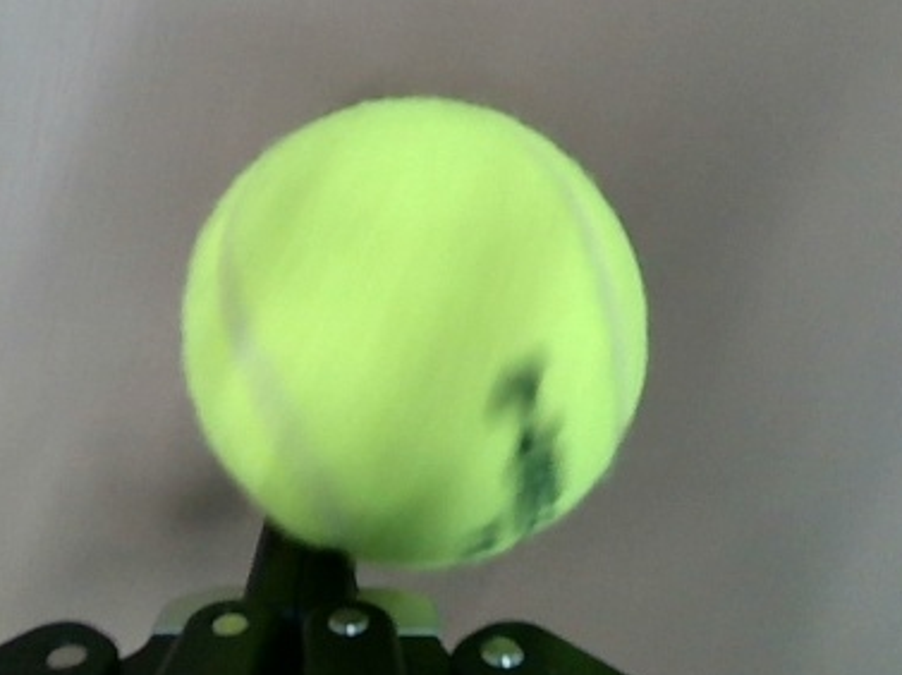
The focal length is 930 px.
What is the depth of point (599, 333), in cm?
13.8
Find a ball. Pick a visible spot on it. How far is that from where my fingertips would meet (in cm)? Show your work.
Where the fingertips would meet: at (310, 550), depth ≈ 16.4 cm
Ball: at (417, 326), depth ≈ 13.3 cm
Ahead = object depth − fingertip depth = 13.3 − 16.4 = -3.1 cm
Right of the fingertips ≈ 1.7 cm
Down from the fingertips ≈ -4.4 cm
Straight-line distance = √(ahead² + right² + down²) = √((-3.1)² + 1.7² + (-4.4)²) = 5.6 cm
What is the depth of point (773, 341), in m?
0.194
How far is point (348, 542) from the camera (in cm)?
13.8
